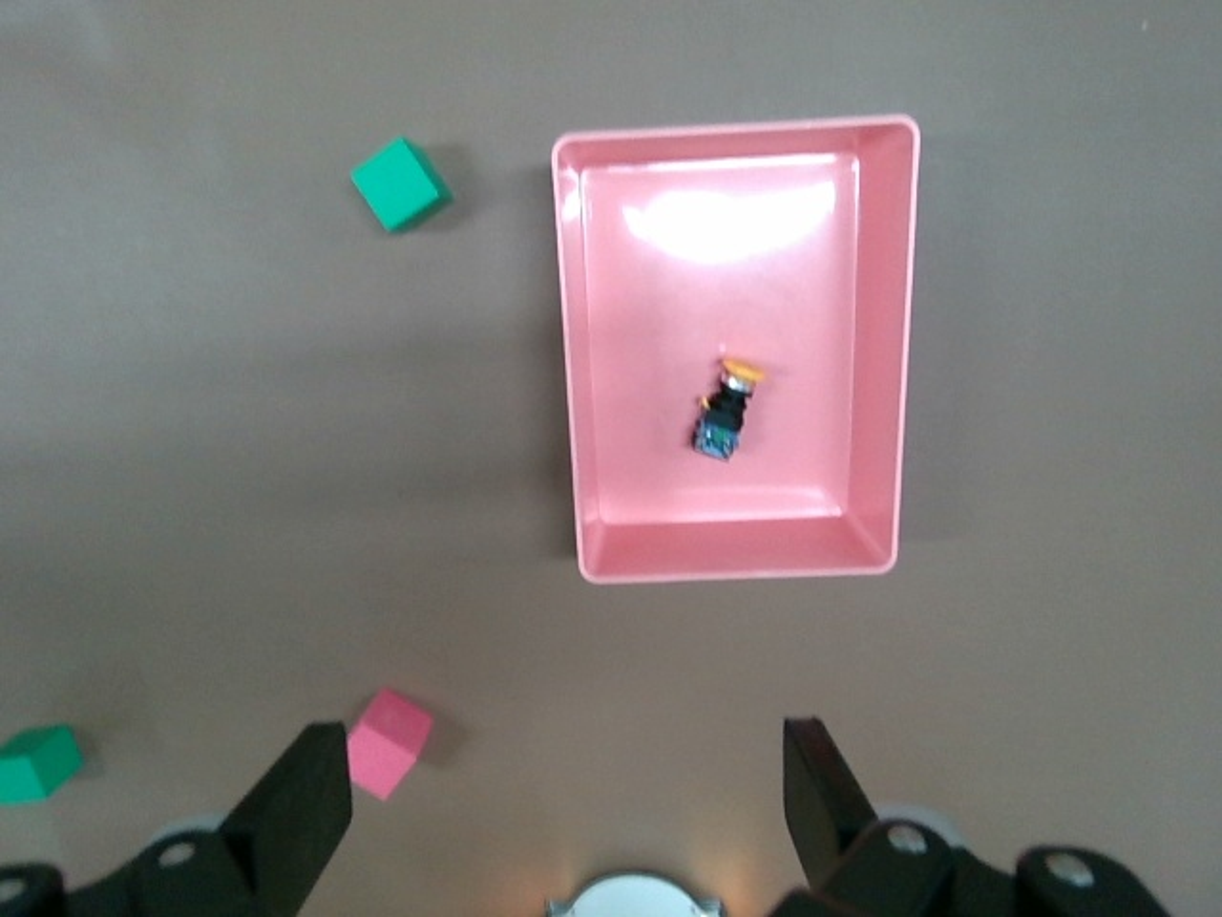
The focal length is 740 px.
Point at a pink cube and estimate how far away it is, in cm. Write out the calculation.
Position in the image: (388, 736)
Edge pixels: (355, 725), (415, 763)
Apparent size = √((415 − 355)² + (763 − 725)²) = 71 px
Physical size ≈ 6.4 cm
Depth = focal length × physical size / apparent size = 740 × 6.4 / 71 = 66.7 cm
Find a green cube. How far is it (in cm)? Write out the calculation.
Position in the image: (401, 186)
Edge pixels: (369, 206), (431, 164)
Apparent size = √((431 − 369)² + (206 − 164)²) = 75 px
Physical size ≈ 5.5 cm
Depth = focal length × physical size / apparent size = 740 × 5.5 / 75 = 54.3 cm
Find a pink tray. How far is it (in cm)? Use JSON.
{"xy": [753, 243], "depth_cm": 58.6}
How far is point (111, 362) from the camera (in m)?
0.636
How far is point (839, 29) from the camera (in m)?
0.541
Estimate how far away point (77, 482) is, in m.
0.668
